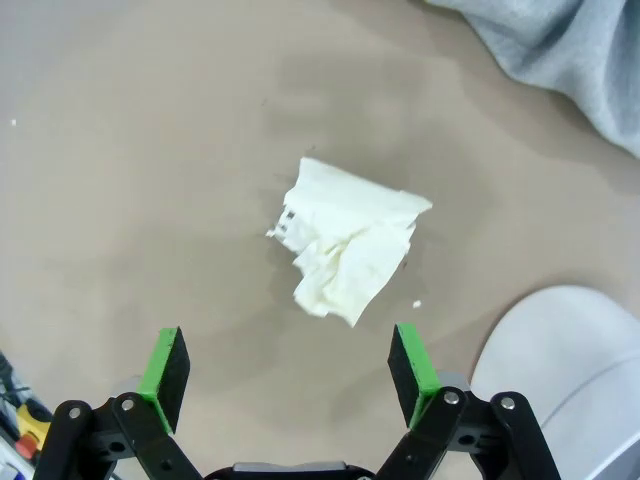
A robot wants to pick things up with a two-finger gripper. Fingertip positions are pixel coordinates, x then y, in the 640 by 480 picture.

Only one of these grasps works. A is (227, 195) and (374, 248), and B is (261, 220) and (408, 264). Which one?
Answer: B

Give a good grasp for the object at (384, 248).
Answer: [[263, 222], [415, 248]]

